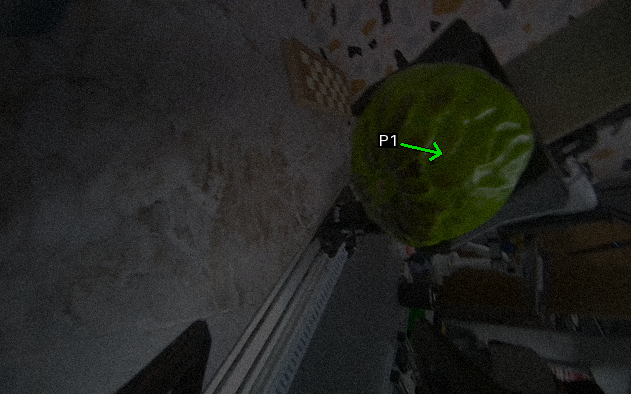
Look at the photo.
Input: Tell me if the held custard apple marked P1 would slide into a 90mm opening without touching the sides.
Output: Yep.
